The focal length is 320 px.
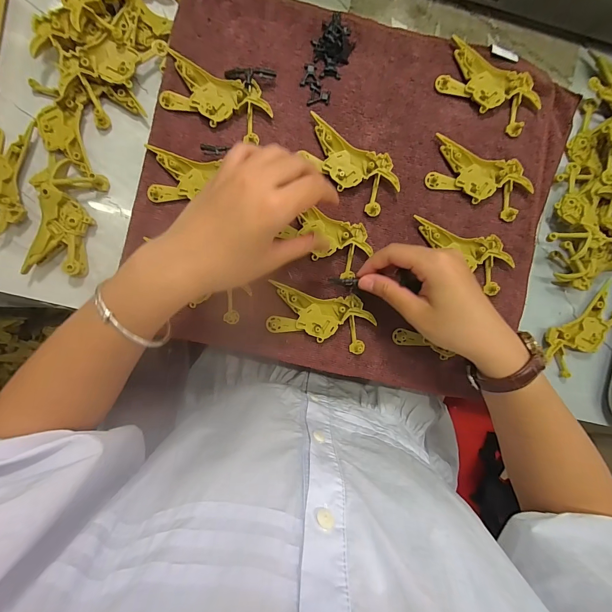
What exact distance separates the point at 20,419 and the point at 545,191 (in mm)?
492

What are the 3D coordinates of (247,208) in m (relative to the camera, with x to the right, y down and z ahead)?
(-0.035, -0.059, 0.191)

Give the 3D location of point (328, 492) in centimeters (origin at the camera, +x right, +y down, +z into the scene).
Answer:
(1.5, 12.2, 20.7)

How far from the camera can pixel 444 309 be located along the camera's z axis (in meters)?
0.23

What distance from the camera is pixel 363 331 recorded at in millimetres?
309

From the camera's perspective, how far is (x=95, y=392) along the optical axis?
226 millimetres

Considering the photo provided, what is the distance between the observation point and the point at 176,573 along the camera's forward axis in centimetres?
15.1

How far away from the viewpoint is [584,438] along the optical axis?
10.10 inches

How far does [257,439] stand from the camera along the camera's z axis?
0.25m

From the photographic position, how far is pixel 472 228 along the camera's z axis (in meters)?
0.32

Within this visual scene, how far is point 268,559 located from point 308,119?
1.122ft

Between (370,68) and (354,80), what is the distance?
20 millimetres

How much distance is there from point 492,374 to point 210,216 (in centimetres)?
22.5

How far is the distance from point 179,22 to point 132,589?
416mm

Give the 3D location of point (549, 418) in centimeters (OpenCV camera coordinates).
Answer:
(19.0, 8.8, 24.6)

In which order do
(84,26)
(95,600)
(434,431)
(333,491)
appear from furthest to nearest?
(434,431), (84,26), (333,491), (95,600)

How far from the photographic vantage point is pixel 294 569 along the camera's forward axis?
0.543ft

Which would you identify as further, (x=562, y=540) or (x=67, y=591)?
(x=562, y=540)

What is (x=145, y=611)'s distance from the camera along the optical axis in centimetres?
13.8

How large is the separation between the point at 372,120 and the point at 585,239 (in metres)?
0.23

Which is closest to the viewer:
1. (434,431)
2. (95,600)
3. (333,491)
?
(95,600)

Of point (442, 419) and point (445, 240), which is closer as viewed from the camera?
point (445, 240)
